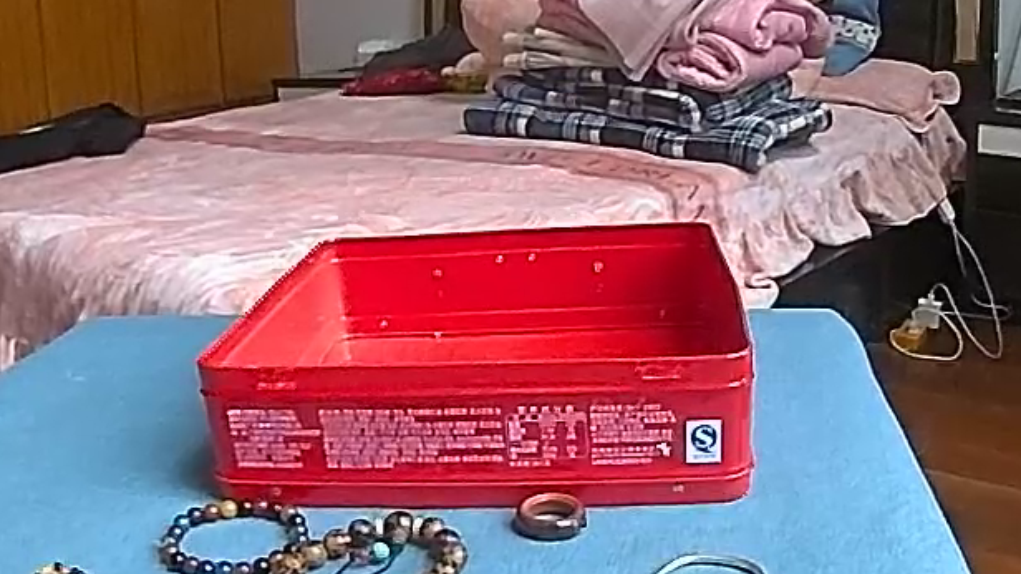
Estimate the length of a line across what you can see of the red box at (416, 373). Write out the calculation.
Physical size ≈ 23.6 cm
Edge pixels: (203, 383), (751, 359)
Apparent size = √((751 − 203)² + (383 − 359)²) = 549 px
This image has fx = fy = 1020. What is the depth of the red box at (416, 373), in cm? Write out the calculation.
Distance = focal length × physical size ÷ apparent size = 1020 × 23.6 ÷ 549 = 43.8 cm
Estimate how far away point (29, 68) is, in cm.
308.0
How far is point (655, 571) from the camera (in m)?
0.381
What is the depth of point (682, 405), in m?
0.419
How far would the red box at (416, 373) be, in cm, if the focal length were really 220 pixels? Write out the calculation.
Distance = focal length × physical size ÷ apparent size = 220 × 23.6 ÷ 549 = 9.5 cm
